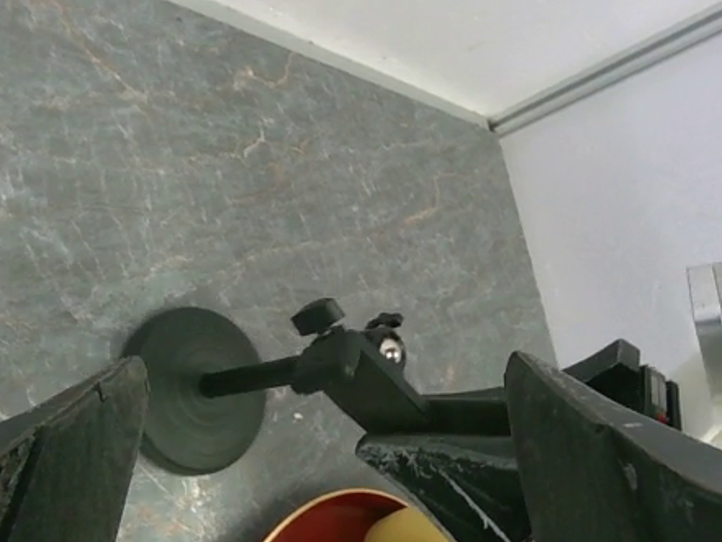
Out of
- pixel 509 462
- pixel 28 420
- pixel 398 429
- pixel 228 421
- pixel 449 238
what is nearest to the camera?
pixel 28 420

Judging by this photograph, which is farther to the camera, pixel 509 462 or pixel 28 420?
pixel 509 462

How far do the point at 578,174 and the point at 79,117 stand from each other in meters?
0.698

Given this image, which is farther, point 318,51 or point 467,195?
point 467,195

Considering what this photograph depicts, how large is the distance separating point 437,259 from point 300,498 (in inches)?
13.25

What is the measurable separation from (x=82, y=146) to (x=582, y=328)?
27.84 inches

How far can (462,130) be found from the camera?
34.10 inches

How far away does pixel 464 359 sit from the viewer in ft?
2.311

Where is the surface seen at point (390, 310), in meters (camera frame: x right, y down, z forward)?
(0.028, 0.039, 0.630)

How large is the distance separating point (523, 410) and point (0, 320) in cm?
31.9

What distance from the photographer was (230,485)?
0.432 meters

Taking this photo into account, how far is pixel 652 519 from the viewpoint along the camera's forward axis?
8.2cm

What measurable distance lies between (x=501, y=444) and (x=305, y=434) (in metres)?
0.250

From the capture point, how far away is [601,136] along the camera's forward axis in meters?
0.901

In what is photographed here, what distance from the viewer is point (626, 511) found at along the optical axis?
0.293 ft

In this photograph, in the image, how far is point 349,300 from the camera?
58.8 cm

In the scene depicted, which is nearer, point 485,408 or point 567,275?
point 485,408

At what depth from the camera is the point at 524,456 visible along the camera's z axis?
0.136 metres

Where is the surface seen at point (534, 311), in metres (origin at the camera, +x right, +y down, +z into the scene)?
(0.233, 0.055, 0.874)

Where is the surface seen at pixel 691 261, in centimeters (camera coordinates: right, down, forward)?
(41.6, -1.2, 82.4)

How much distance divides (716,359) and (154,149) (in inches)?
15.19

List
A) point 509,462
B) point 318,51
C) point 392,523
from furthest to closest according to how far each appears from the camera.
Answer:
point 318,51 > point 392,523 > point 509,462

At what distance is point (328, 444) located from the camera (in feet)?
1.689
